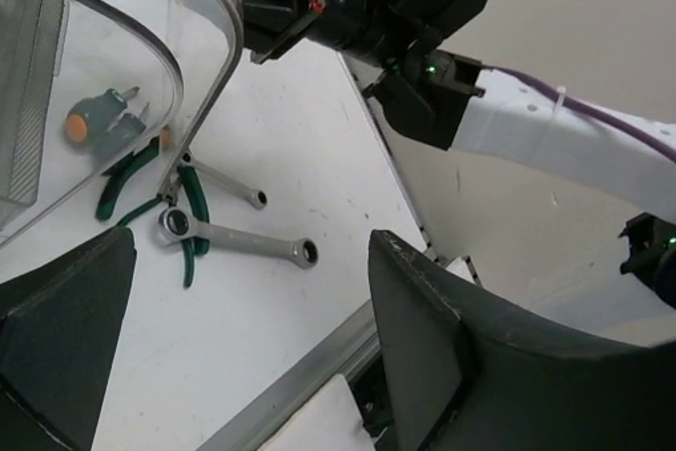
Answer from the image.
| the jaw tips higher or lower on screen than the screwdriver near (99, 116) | Lower |
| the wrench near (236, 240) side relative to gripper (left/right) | Left |
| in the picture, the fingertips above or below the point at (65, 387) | Above |
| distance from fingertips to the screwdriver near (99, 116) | 39.7 centimeters |
